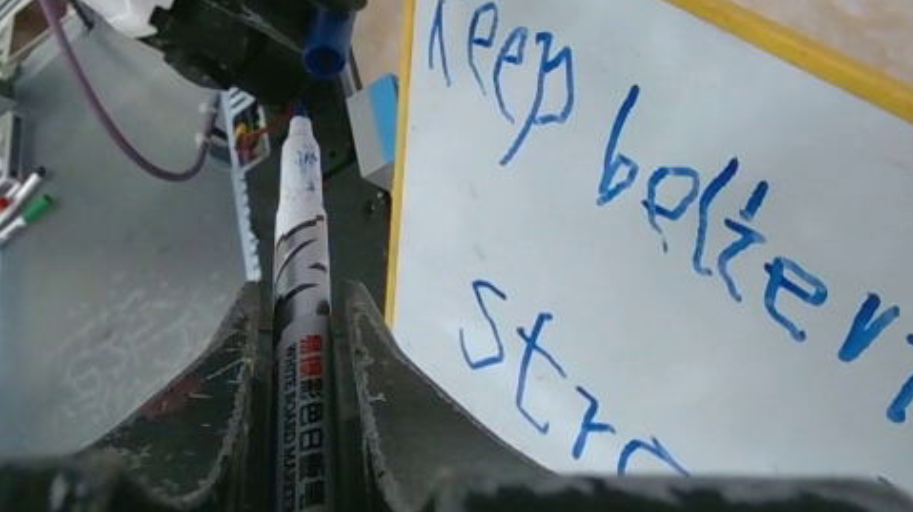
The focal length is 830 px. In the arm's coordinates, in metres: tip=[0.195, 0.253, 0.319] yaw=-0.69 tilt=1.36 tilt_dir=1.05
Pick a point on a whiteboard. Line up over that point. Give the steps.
Whiteboard: at (753, 273)
Where the gripper would land: (657, 425)
Gap right in the image ≈ 0.050 m
Gap up in the image ≈ 0.029 m
Image right, in the arm's axes = (cos(yaw), sin(yaw)) = (cos(-0.69), sin(-0.69)) = (0.771, -0.637)
Image up, in the arm's axes = (-sin(yaw), cos(yaw)) = (0.637, 0.771)
Move = gap right * image right + gap up * image up = 0.050 * (0.771, -0.637) + 0.029 * (0.637, 0.771) = (0.057, -0.009) m
Target = tip + move = (0.195, 0.253) + (0.057, -0.009) = (0.252, 0.244) m
Distance to move = sqrt(0.057^2 + (-0.009)^2) = 0.058 m
Lined up already (within 0.02 m)? 0.058 >= 0.02, so no
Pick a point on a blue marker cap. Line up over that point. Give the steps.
Blue marker cap: at (326, 50)
Where the gripper would land: (657, 425)
Gap right in the image ≈ -0.016 m
Gap up in the image ≈ 0.073 m
Image right, in the arm's axes = (cos(yaw), sin(yaw)) = (cos(-0.69), sin(-0.69)) = (0.771, -0.637)
Image up, in the arm's axes = (-sin(yaw), cos(yaw)) = (0.637, 0.771)
Move = gap right * image right + gap up * image up = -0.016 * (0.771, -0.637) + 0.073 * (0.637, 0.771) = (0.034, 0.066) m
Target = tip + move = (0.195, 0.253) + (0.034, 0.066) = (0.229, 0.319) m
Distance to move = sqrt(0.034^2 + 0.066^2) = 0.074 m
Lined up already (within 0.02 m)? 0.074 >= 0.02, so no
